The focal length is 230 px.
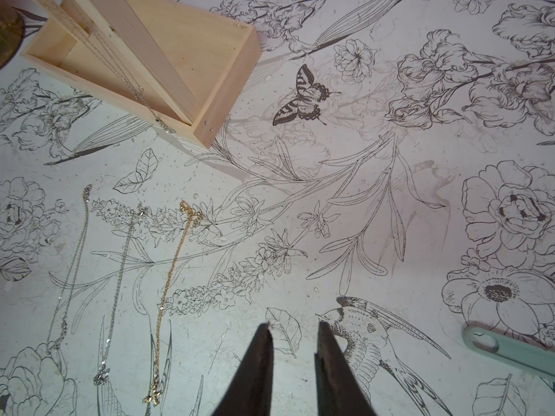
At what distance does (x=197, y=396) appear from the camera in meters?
0.24

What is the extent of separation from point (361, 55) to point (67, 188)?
42.1 centimetres

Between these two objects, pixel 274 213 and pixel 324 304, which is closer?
pixel 324 304

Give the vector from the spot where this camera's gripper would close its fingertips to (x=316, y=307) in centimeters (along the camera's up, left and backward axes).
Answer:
(-4.5, -3.4, -14.2)

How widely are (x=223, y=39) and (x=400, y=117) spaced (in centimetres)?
26.0

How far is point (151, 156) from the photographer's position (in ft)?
1.03

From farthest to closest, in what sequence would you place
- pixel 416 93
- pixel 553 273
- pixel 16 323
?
pixel 16 323, pixel 416 93, pixel 553 273

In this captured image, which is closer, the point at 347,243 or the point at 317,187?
the point at 347,243

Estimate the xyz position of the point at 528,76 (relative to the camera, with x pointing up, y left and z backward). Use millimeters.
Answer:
(143, -294, -252)

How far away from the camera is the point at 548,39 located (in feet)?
0.85

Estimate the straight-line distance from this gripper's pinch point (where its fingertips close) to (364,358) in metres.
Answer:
0.17

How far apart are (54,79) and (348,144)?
1.496 ft

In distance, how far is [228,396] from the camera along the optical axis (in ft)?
0.21

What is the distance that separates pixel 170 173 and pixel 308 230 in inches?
7.36

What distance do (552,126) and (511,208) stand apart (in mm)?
104

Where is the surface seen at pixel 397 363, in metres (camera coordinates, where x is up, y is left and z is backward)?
(-0.135, -0.113, -0.214)

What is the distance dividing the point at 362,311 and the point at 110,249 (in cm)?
29.5

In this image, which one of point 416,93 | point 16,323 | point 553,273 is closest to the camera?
point 553,273

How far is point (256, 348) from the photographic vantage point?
8.0 centimetres

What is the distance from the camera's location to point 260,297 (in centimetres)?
25.0

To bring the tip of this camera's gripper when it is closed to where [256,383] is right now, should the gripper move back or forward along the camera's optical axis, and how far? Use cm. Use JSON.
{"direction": "back", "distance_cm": 2.9}

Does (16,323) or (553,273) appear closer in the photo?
(553,273)

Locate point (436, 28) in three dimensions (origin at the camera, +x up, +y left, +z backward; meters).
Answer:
(0.217, -0.208, -0.287)

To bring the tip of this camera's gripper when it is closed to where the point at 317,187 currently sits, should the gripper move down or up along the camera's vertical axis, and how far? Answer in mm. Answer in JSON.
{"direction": "up", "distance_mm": 72}

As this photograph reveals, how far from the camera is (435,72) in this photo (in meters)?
0.27

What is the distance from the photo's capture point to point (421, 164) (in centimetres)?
25.1

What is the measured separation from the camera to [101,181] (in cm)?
31.9
